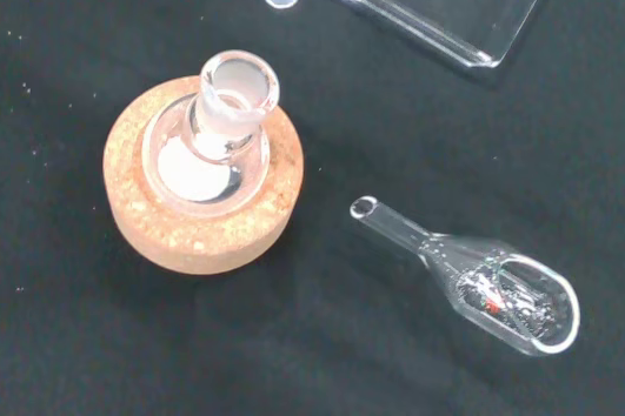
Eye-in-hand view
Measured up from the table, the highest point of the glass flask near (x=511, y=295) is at 3 centimeters.
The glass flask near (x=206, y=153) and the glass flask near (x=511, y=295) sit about 14 centimeters from each other.
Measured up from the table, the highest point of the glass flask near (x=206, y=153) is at 10 centimeters.
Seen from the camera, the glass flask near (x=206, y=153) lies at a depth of 27 centimeters.
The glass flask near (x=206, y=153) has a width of 5 centimeters.
